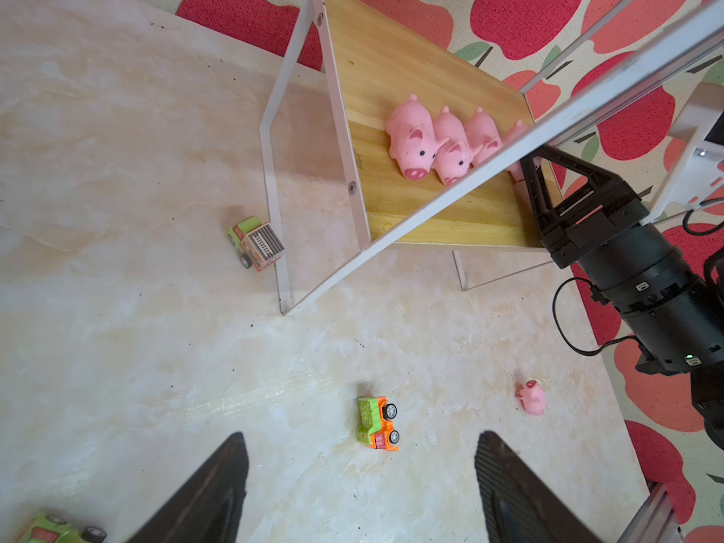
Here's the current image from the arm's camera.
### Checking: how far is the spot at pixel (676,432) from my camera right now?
The spot at pixel (676,432) sits about 615 mm away.

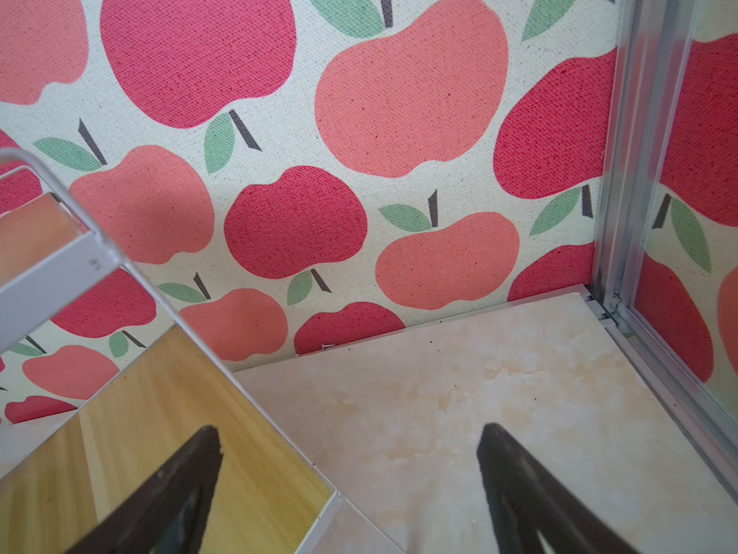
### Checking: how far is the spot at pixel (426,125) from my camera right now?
The spot at pixel (426,125) sits about 319 mm away.

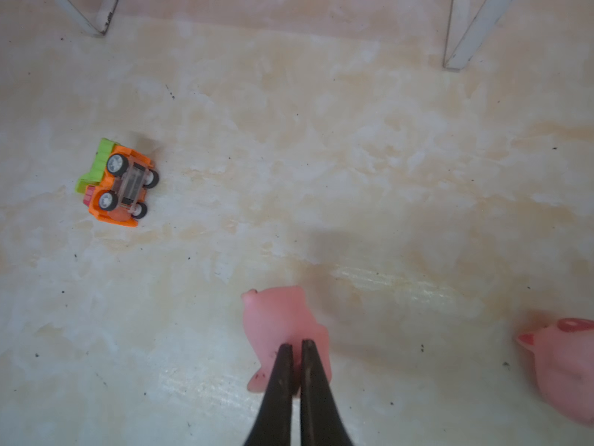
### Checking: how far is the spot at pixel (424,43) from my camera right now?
The spot at pixel (424,43) sits about 174 mm away.

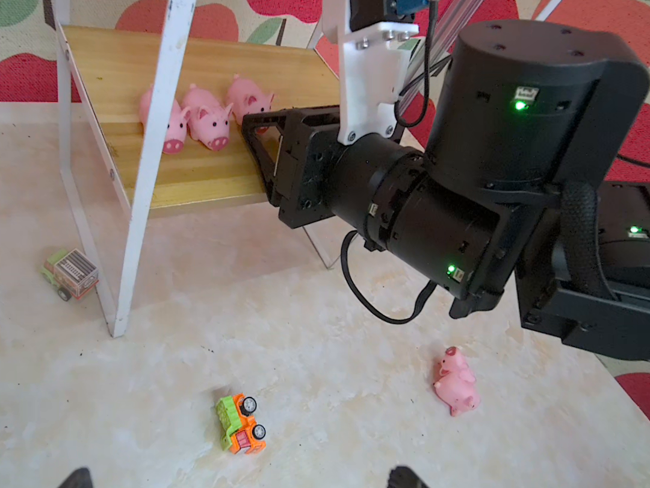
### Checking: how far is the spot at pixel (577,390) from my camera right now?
The spot at pixel (577,390) sits about 644 mm away.

